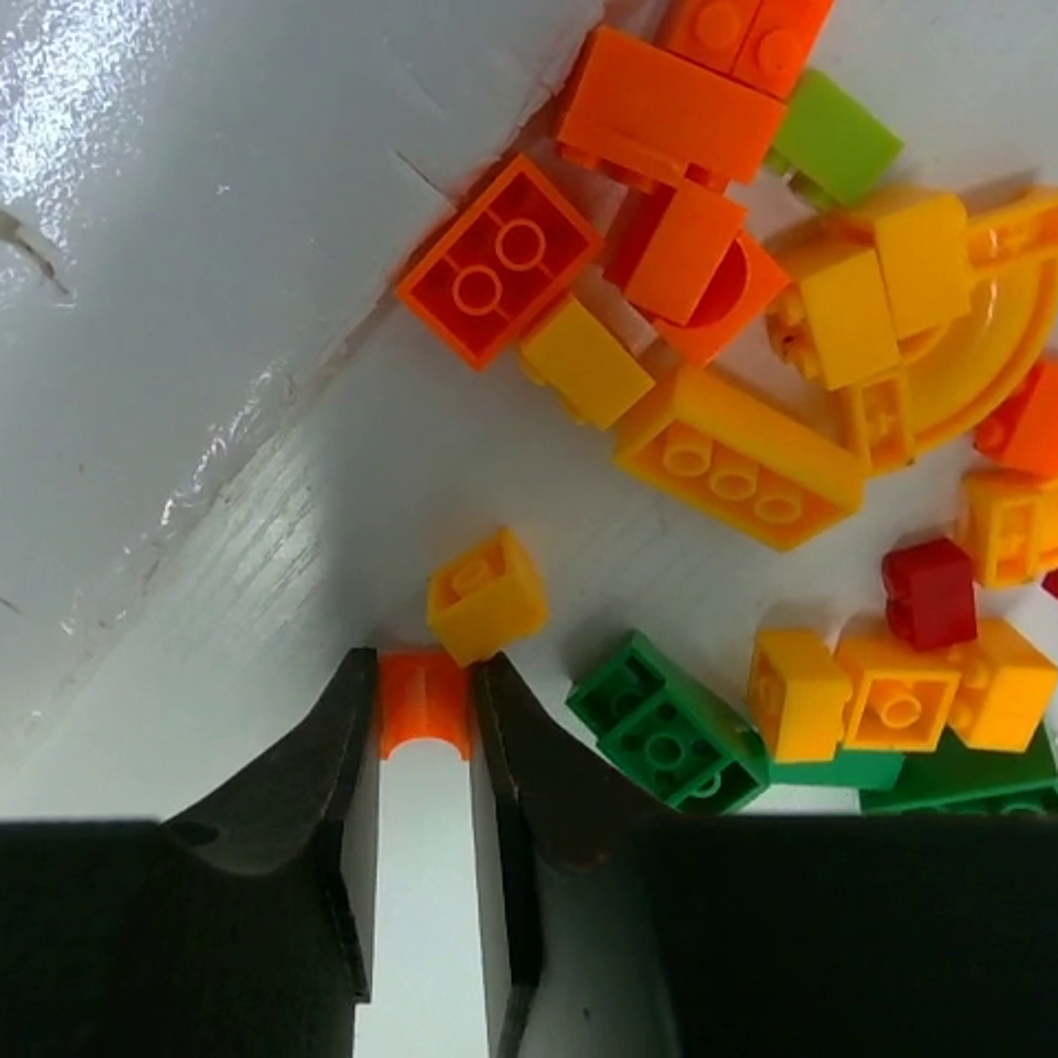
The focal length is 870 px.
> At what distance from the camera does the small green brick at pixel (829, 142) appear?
Depth: 10.9 cm.
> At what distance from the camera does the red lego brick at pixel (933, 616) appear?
Depth: 13.8 cm.
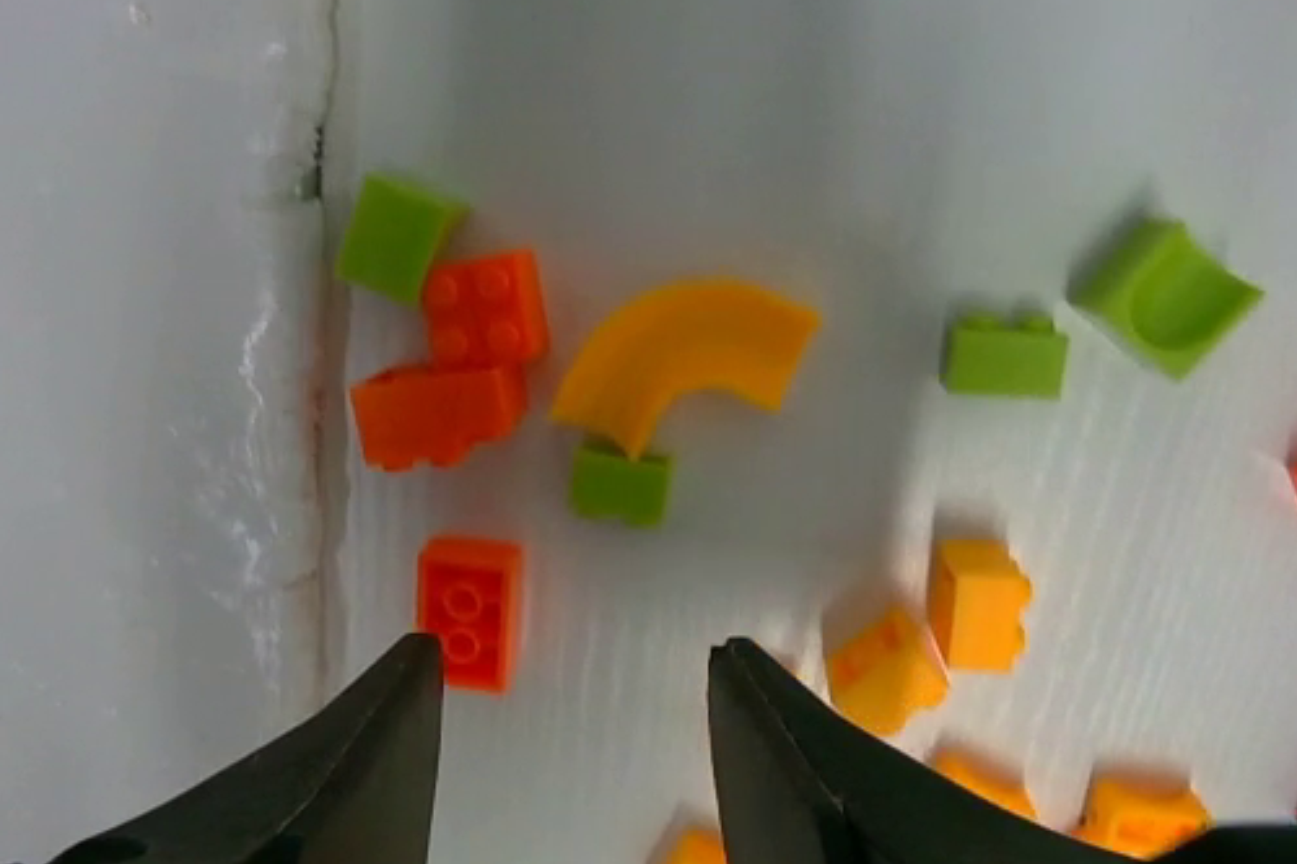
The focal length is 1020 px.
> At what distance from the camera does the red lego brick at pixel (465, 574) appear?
Depth: 16.9 cm.
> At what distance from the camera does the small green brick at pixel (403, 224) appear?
Depth: 14.9 cm.
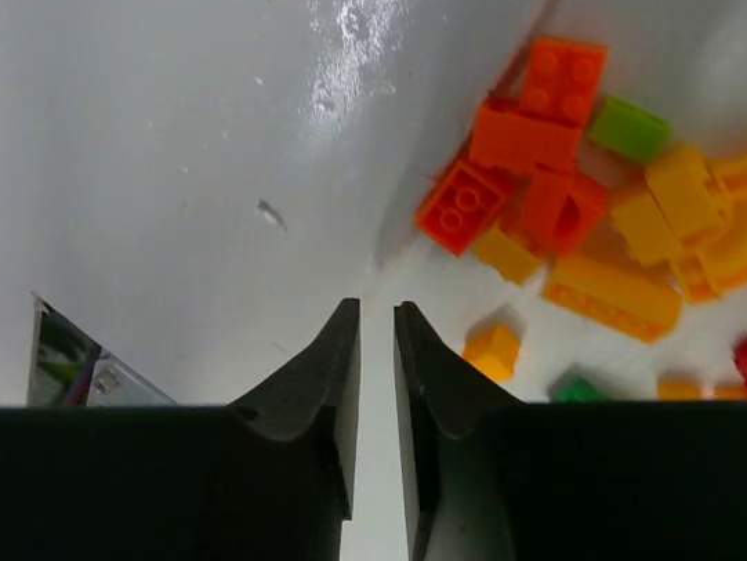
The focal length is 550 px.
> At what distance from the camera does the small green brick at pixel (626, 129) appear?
Depth: 12.5 cm.
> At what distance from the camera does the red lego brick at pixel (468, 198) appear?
Depth: 14.6 cm.
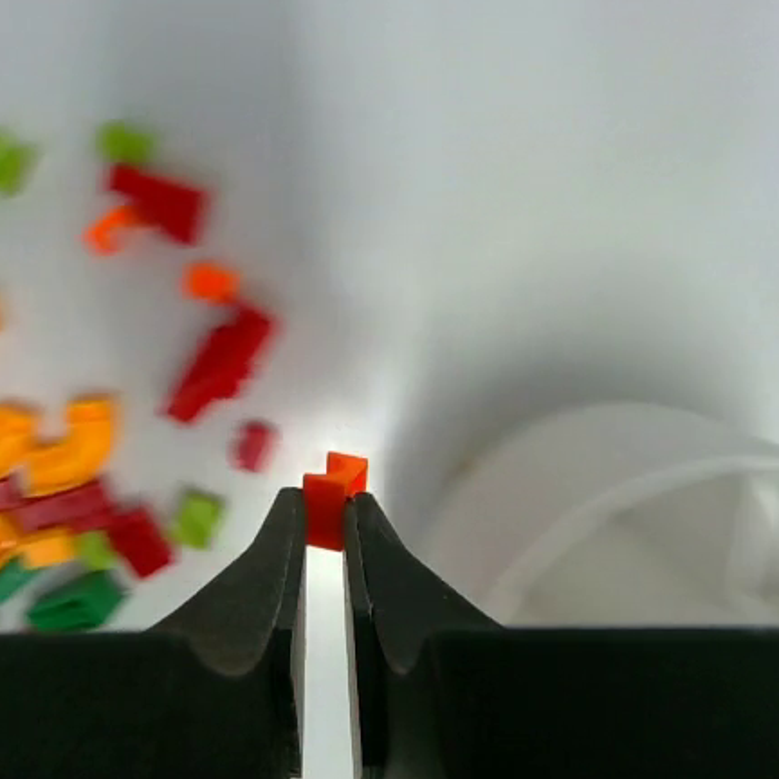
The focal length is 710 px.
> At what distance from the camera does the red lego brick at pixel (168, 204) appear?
Depth: 22.6 cm.
